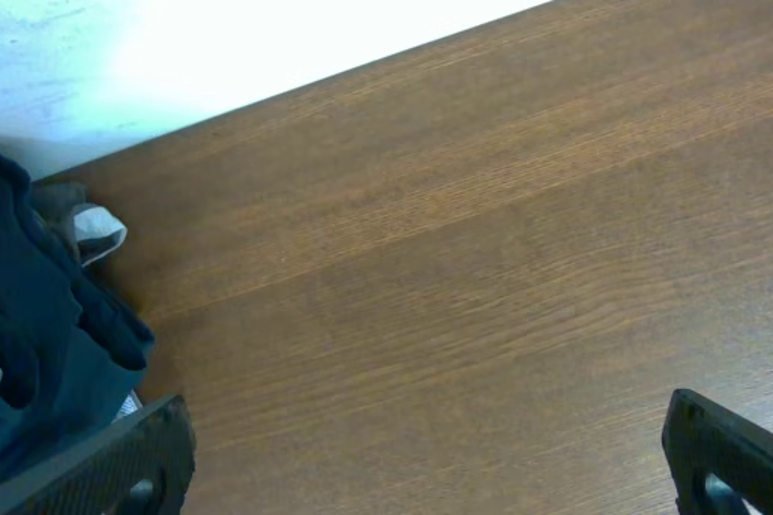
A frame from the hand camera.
(1) Am I, at my fingertips, closer than 0.8 m to the navy garment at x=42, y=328? Write 1 for yes and 0 for no.
Solution: 1
